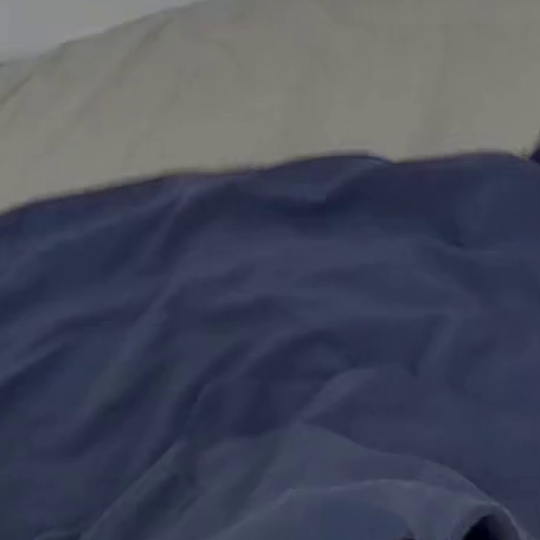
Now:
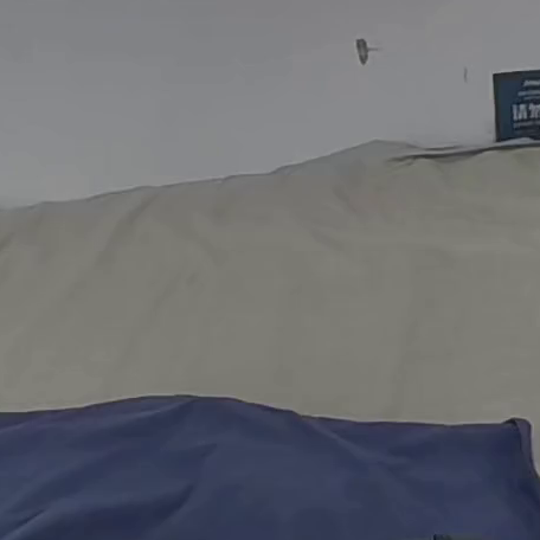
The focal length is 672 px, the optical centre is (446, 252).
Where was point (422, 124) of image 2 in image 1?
out of view
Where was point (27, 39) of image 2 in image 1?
out of view
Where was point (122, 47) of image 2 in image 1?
out of view
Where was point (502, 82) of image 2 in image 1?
out of view
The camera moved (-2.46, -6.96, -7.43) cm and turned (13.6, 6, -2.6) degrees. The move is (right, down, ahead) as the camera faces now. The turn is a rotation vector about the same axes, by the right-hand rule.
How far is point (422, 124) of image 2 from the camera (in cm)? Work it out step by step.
Same point in image 1: out of view, so can't triangulate
Estimated depth ≈ 117.5 cm
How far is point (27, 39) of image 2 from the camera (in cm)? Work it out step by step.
Same point in image 1: out of view, so can't triangulate
Estimated depth ≈ 103.7 cm
